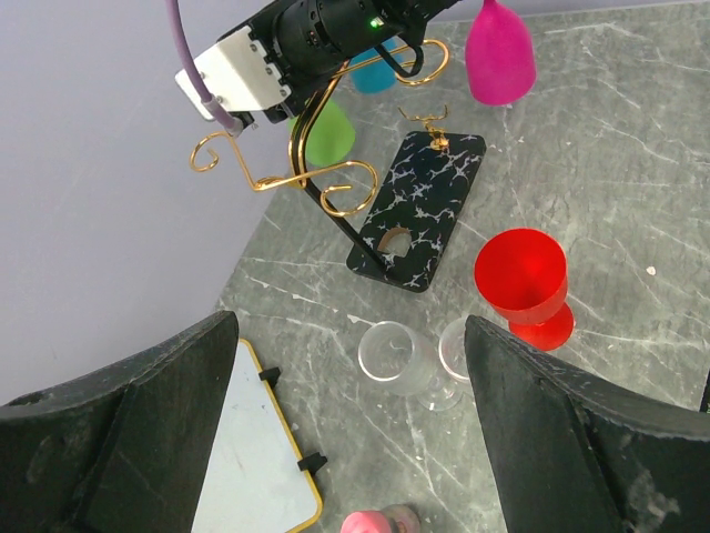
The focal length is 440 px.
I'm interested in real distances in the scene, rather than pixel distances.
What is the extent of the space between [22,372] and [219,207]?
371 millimetres

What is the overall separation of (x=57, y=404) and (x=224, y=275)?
2.481 ft

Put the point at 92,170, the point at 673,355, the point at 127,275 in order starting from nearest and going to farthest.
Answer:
the point at 673,355
the point at 92,170
the point at 127,275

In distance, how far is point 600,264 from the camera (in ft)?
1.734

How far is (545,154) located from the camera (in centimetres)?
62.4

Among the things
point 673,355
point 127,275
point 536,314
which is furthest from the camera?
point 127,275

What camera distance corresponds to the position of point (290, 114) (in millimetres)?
376

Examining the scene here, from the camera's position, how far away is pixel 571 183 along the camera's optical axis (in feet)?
1.928

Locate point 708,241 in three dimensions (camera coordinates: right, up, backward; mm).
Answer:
(402, 32, -488)

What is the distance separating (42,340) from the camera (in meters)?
0.582

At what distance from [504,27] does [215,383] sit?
0.513 m

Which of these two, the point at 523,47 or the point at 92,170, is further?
the point at 92,170

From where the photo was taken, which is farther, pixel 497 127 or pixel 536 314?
pixel 497 127

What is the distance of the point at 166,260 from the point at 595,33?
2.523 feet

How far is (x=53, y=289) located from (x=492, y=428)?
63.6cm

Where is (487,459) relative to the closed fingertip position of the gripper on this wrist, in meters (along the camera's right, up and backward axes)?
(0.153, -0.200, -0.348)

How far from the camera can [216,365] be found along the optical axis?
0.130m

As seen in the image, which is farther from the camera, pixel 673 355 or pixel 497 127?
pixel 497 127

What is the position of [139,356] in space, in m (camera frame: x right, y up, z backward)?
(-0.050, -0.021, -0.101)

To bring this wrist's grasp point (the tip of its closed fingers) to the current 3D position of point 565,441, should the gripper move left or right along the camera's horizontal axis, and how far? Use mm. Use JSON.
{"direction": "right", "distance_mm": 39}

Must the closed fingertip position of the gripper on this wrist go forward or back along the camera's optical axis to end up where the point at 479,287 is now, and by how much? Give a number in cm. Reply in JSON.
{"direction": "forward", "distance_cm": 26.8}

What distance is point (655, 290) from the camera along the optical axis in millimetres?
491

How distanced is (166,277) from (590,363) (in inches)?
24.55

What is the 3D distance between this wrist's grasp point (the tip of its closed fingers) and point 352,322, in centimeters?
50.7

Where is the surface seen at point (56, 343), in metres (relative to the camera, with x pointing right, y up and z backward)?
(-0.413, -0.103, -0.596)

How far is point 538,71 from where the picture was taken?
690 millimetres

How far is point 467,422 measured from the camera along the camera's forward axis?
523 millimetres
